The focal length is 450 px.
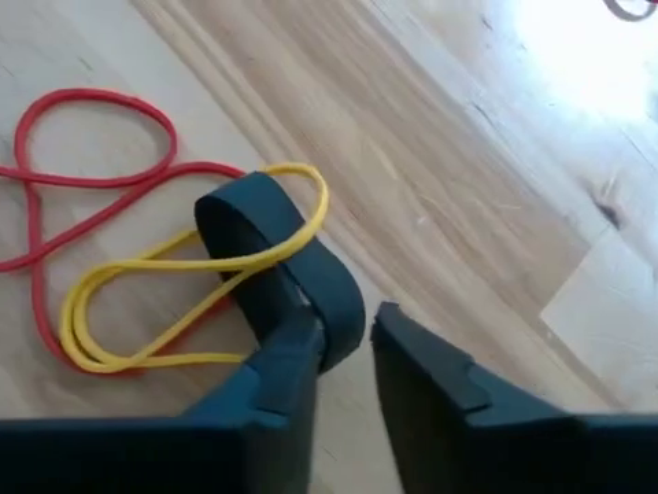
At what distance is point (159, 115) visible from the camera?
0.12m

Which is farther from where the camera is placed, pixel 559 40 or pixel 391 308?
pixel 559 40

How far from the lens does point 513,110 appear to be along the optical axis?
6.18 inches

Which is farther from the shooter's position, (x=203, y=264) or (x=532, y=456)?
(x=203, y=264)

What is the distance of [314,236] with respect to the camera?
120 mm

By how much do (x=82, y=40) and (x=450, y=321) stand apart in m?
0.14

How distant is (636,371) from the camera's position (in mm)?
152

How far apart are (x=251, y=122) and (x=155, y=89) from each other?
29 millimetres

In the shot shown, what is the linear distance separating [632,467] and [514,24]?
16.6cm

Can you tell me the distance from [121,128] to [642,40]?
0.635ft

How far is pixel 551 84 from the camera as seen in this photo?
0.534 feet

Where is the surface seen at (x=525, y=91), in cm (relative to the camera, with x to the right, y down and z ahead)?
(6.9, -5.5, 16.0)

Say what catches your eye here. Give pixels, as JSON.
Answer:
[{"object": "yellow band", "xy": [158, 297]}, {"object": "red band", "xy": [41, 179]}]

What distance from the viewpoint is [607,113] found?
0.17 m

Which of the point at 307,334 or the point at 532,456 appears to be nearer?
the point at 532,456

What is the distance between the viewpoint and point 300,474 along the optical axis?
6.9 centimetres

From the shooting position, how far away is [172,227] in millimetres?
123

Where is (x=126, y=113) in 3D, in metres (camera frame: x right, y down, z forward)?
(-0.058, -0.038, 0.125)
